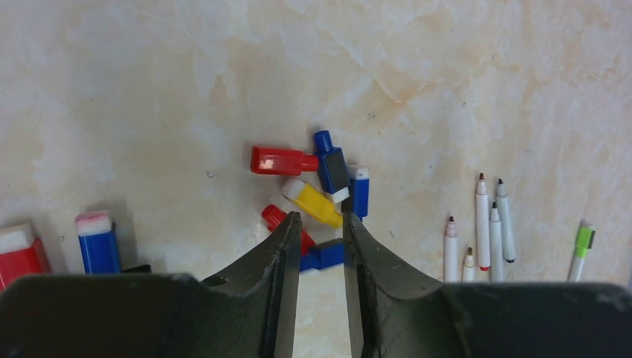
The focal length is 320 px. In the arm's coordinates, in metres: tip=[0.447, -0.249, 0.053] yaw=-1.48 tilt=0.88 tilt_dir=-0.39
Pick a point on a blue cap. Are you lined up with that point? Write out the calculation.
Blue cap: at (321, 136)
Where the gripper would land if lowered straight down: (290, 207)
Error right in the picture ≈ 0.014 m
Error up in the picture ≈ 0.039 m
Picture right, in the arm's axes = (cos(yaw), sin(yaw)) = (cos(-1.48), sin(-1.48)) = (0.091, -0.996)
Picture up, in the arm's axes = (-sin(yaw), cos(yaw)) = (0.996, 0.091)
Move = error right · picture right + error up · picture up = 0.014 · (0.091, -0.996) + 0.039 · (0.996, 0.091) = (0.040, -0.010) m
Goal = tip + move = (0.447, -0.249) + (0.040, -0.010) = (0.487, -0.259) m
Length of the move = √(0.040² + (-0.010)²) = 0.041 m
Lined up (within 0.02 m)? 0.041 ≥ 0.02, so no
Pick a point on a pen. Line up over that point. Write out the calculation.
Pen: at (481, 189)
Where the gripper would land if lowered straight down: (290, 207)
Error right in the picture ≈ 0.166 m
Error up in the picture ≈ -0.002 m
Picture right, in the arm's axes = (cos(yaw), sin(yaw)) = (cos(-1.48), sin(-1.48)) = (0.091, -0.996)
Picture up, in the arm's axes = (-sin(yaw), cos(yaw)) = (0.996, 0.091)
Move = error right · picture right + error up · picture up = 0.166 · (0.091, -0.996) + (-0.002) · (0.996, 0.091) = (0.013, -0.166) m
Goal = tip + move = (0.447, -0.249) + (0.013, -0.166) = (0.460, -0.415) m
Length of the move = √(0.013² + (-0.166)²) = 0.167 m
Lined up before the move (within 0.02 m)? 0.167 ≥ 0.02, so no
